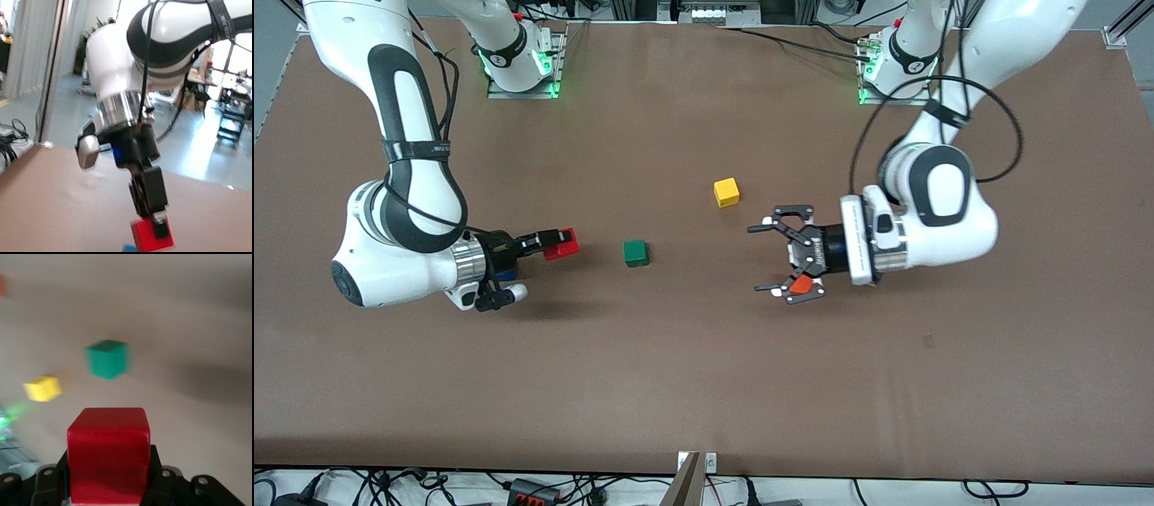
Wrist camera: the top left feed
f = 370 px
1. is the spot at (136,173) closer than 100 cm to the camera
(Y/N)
Y
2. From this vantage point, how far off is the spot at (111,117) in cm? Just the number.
57.1
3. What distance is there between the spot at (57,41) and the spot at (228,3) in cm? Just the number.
93.5
